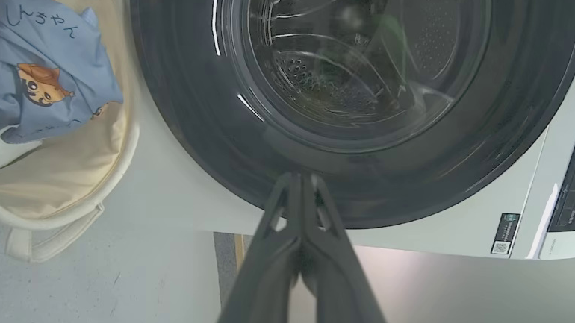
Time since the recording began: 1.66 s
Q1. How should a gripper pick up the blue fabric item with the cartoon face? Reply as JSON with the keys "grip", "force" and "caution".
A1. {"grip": "pinch a raised fold of the fabric", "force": "gentle but firm enough not to slip", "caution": "avoid catching the rim of the container it sits in"}

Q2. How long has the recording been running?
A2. 1.66 s

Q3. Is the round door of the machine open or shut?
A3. Shut

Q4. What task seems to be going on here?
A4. Doing laundry

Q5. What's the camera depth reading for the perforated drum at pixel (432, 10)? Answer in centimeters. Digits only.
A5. 41.0

